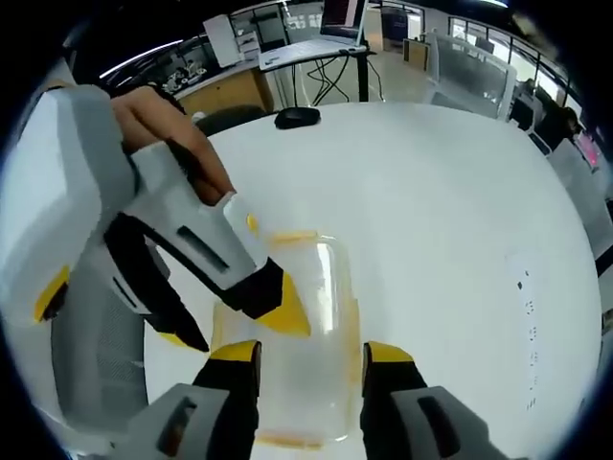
Q1. What's the z-distance of point (192, 132) from the camera, in centimeters?
A1. ~6.3 cm

Q2. How do point (321, 370) and point (288, 103) compare, which is closer to the camera?
A2. Point (321, 370)

Q3. Is point (318, 288) more than 10 cm from where the picture was taken?
A3. Yes

Q4. Is point (212, 250) at less than 8.6 cm from the camera?
A4. Yes

Q5. how far away is point (167, 366) from the camera in this shot
Give it in centimeters.
A5. ~20.0 cm

Q6. What is the direct line distance between point (192, 132) and point (167, 366), in centimeters?
A6. ~30.3 cm

